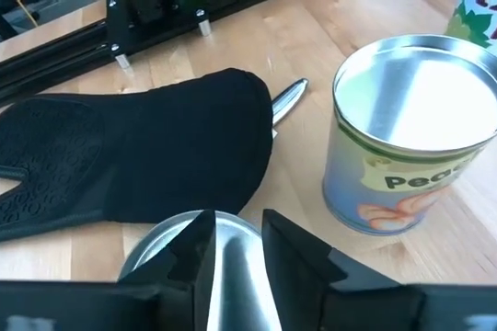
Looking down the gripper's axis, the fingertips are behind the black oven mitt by 5.6 inches.
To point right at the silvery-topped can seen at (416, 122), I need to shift 3.0 inches to the right and 1.2 inches up.
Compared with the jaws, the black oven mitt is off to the left.
